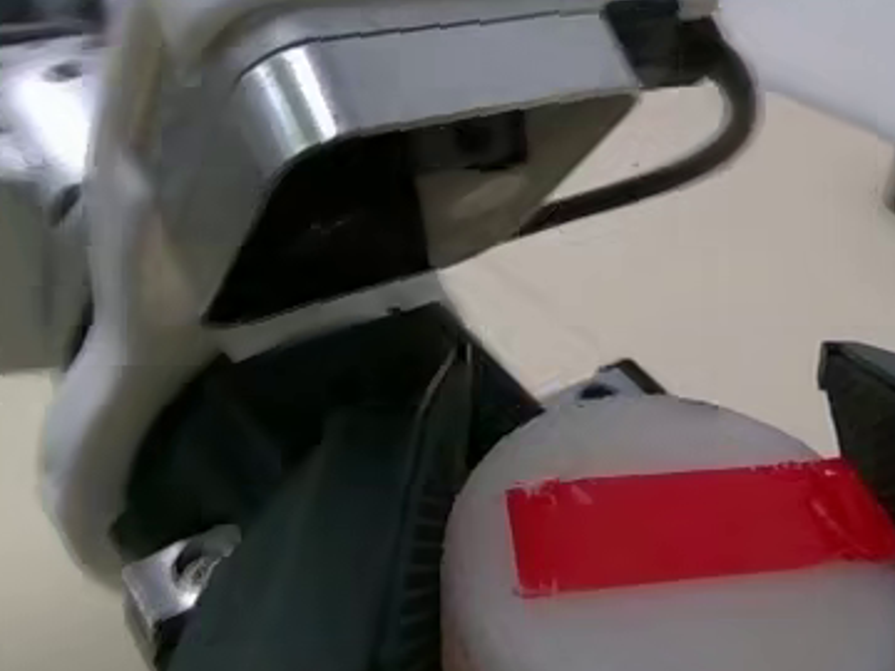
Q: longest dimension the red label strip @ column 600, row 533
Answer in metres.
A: approximately 0.030 m
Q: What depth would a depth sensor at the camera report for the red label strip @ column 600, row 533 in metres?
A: approximately 0.077 m
